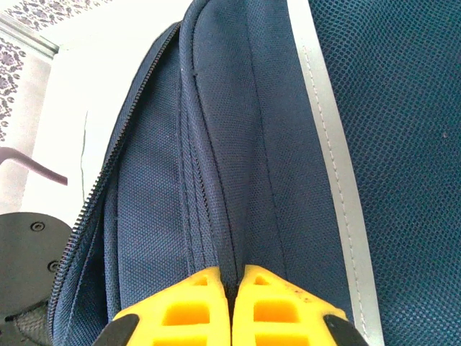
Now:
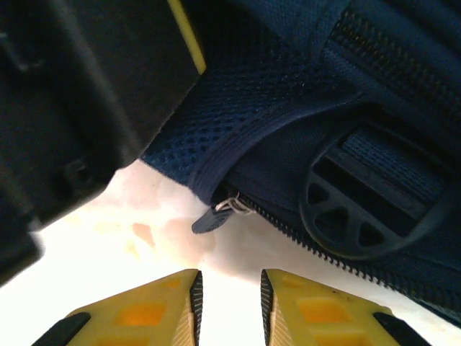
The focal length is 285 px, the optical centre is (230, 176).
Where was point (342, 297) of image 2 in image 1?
on the gripper
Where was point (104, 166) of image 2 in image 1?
moved
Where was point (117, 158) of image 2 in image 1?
moved
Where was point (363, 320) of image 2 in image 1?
on the gripper
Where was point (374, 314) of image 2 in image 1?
on the gripper
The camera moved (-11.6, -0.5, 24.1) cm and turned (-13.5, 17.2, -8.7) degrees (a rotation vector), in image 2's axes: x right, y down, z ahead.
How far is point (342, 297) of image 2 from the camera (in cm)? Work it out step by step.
Same point in image 1: it moves with the camera, so can't triangulate
Depth ≈ 7.0 cm
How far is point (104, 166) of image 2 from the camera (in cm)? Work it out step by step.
Same point in image 1: it moved, so can't triangulate
Depth ≈ 6.7 cm
